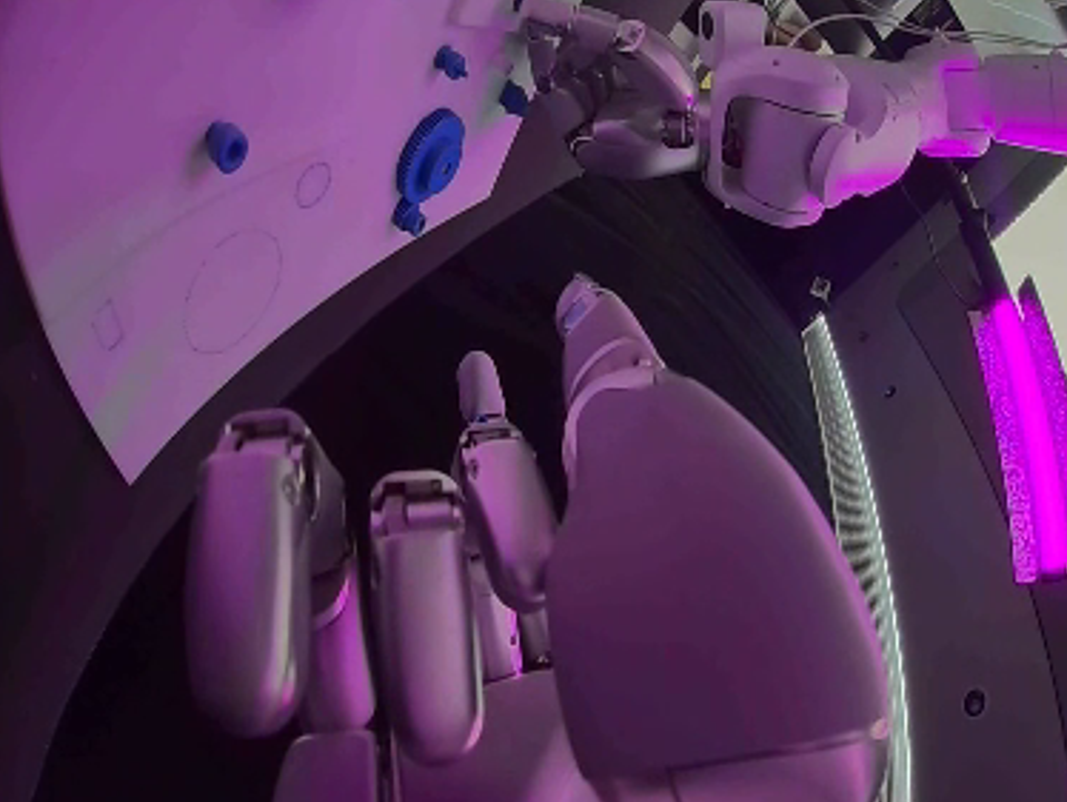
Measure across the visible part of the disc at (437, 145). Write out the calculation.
Actual size ~ 5.4 cm
Edges: (411, 197), (452, 116)
Apparent size = sqrt((452 - 411)**2 + (197 - 116)**2) = 91 px
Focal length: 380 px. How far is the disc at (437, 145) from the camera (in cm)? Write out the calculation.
Distance = focal length * actual size / apparent size = 380 * 5.4 / 91 = 22.5 cm
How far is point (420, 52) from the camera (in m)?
0.163
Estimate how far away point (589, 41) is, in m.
0.193
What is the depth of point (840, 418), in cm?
191.6
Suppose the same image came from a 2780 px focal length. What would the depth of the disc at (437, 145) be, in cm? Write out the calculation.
Distance = focal length * actual size / apparent size = 2780 * 5.4 / 91 = 165.0 cm
